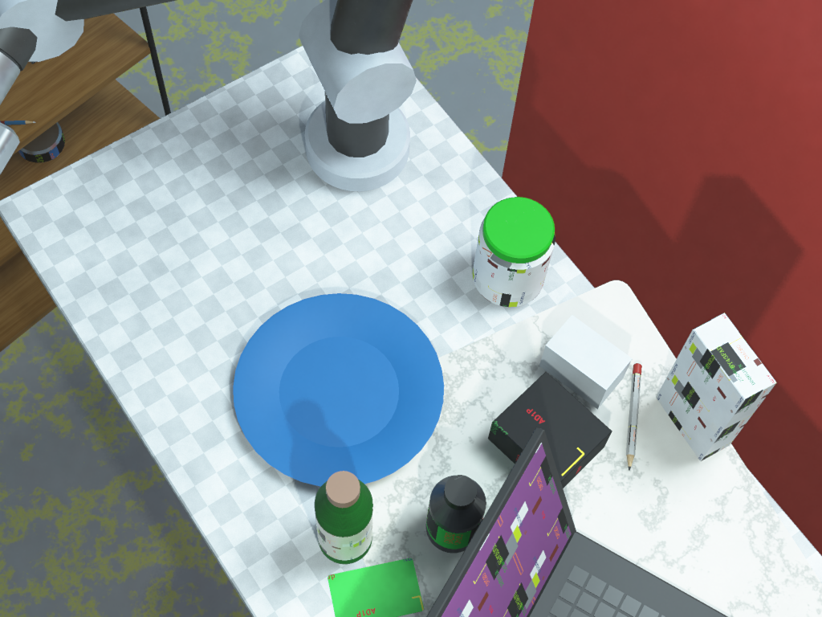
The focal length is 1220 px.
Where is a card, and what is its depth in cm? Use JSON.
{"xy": [376, 590], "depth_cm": 119.6}
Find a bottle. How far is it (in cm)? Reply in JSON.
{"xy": [343, 518], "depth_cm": 110.0}
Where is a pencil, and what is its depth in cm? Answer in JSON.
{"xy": [633, 414], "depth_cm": 128.2}
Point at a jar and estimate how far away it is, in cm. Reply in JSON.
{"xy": [514, 251], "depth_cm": 124.8}
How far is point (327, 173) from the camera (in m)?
1.39
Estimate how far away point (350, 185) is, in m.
1.39
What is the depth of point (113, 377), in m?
1.29
